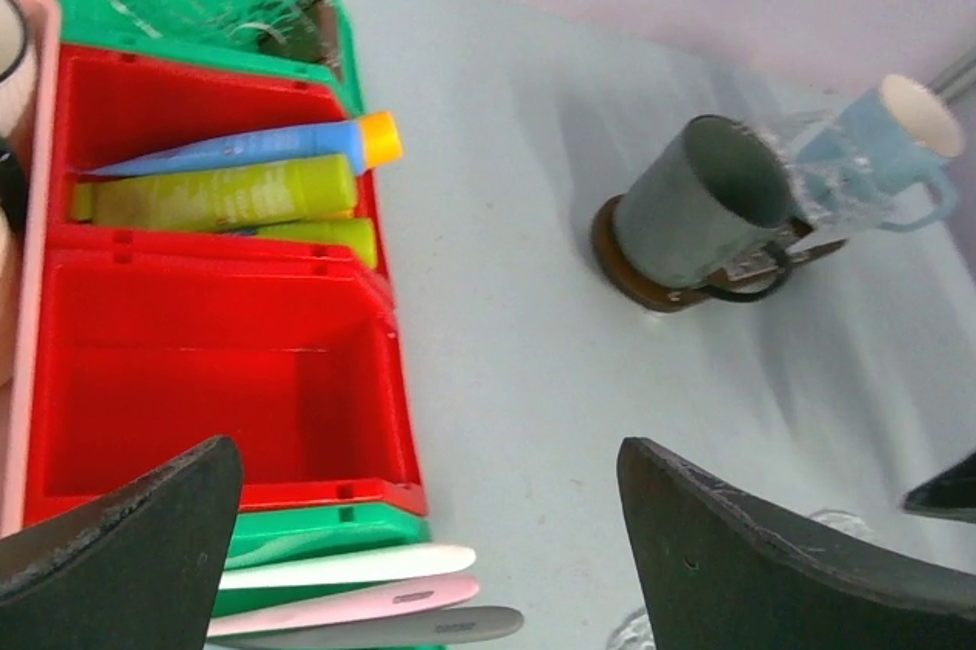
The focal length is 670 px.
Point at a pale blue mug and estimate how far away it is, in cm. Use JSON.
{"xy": [890, 142], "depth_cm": 49.3}
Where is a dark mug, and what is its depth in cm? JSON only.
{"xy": [704, 212], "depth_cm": 41.2}
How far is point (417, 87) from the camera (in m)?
0.523
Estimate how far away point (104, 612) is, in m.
0.089
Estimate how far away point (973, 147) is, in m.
0.782
